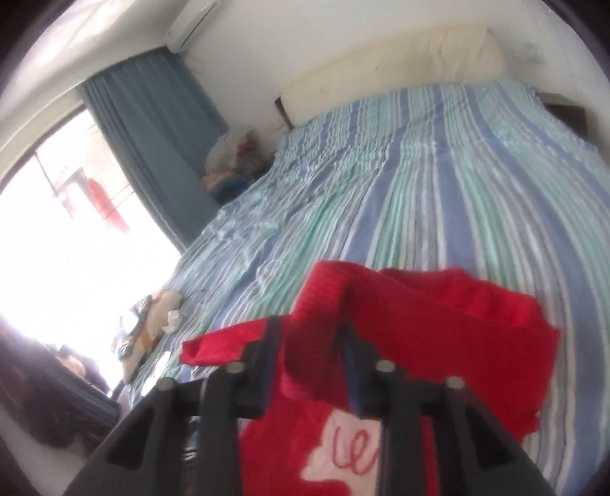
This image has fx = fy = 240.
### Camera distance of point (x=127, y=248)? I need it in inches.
66.9

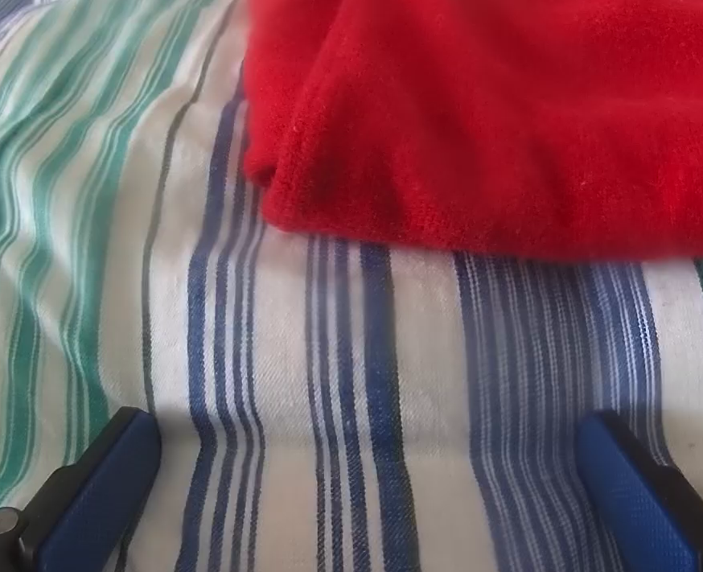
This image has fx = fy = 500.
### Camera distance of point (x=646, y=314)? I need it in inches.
3.7

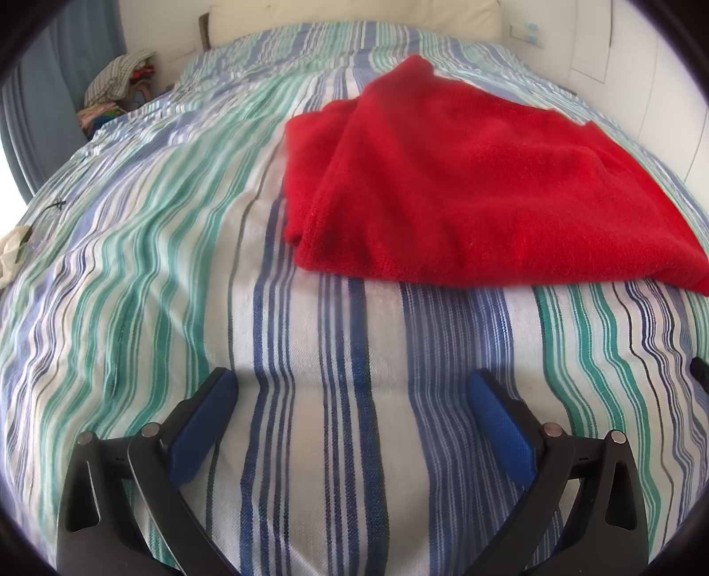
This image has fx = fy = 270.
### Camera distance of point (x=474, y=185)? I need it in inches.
4.8

